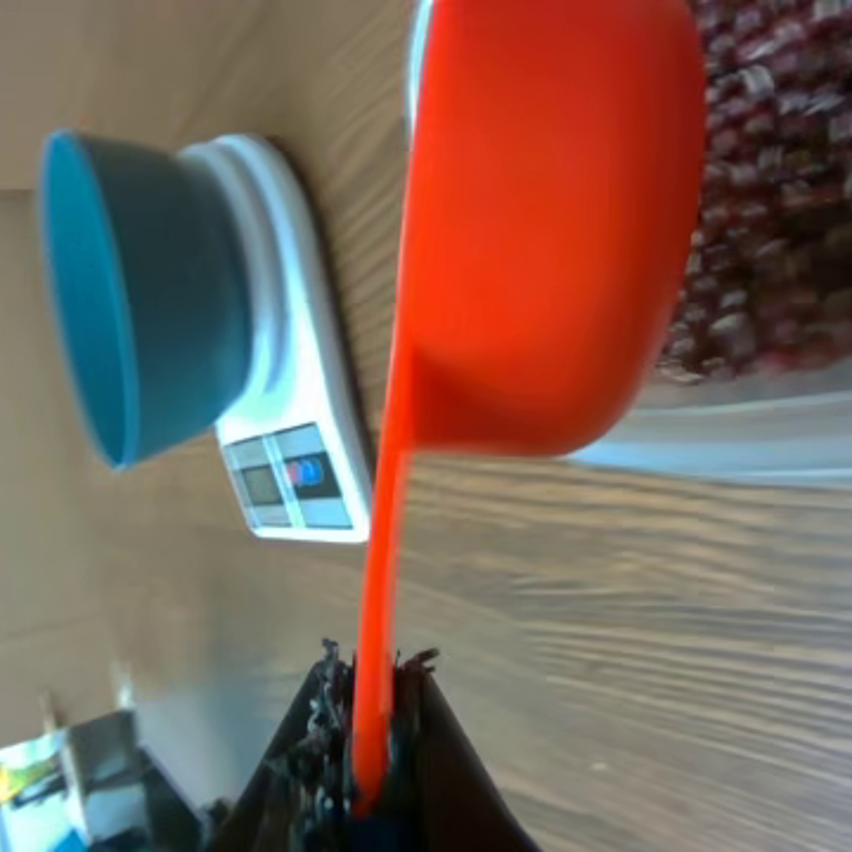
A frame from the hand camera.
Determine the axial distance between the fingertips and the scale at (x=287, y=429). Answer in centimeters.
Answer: about 28.8 centimeters
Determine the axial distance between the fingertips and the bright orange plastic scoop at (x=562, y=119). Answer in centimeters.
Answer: about 2.3 centimeters
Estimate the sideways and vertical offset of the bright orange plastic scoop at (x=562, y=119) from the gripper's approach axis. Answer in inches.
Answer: 0.8 inches to the right, 2.6 inches up
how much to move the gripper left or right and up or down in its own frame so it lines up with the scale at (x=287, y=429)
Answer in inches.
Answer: 2.1 inches to the left, 3.8 inches down
